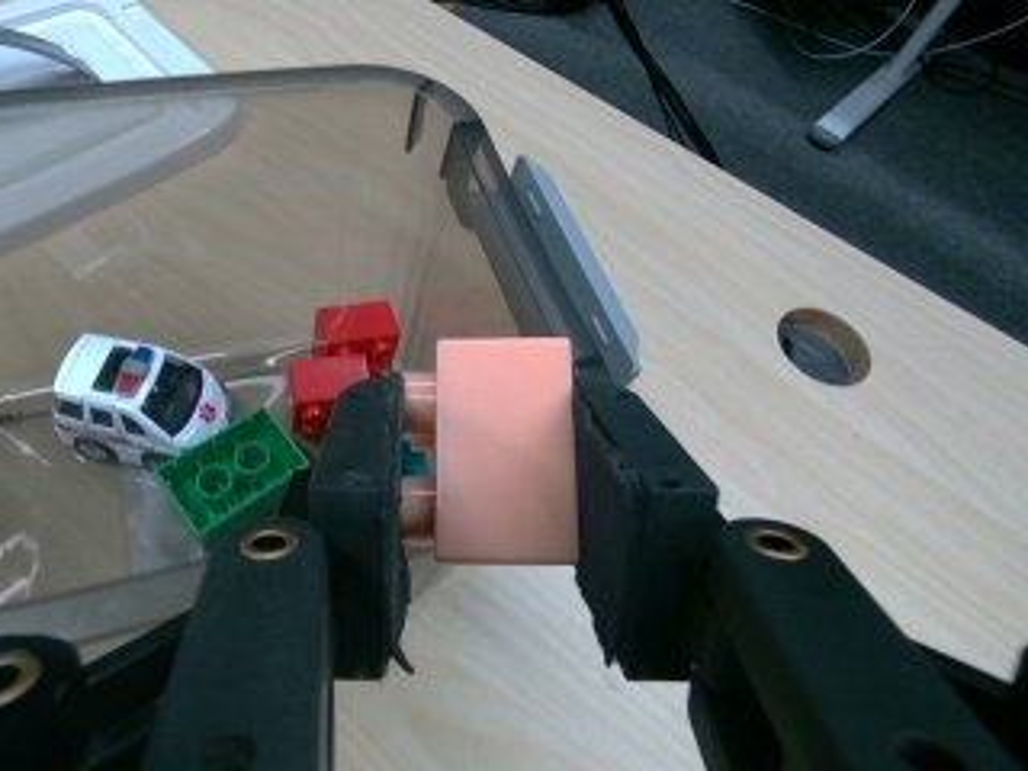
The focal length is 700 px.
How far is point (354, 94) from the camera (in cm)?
23.2
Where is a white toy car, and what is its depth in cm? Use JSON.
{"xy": [142, 406], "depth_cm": 25.5}
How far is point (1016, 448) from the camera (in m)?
0.343
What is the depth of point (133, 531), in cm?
26.8
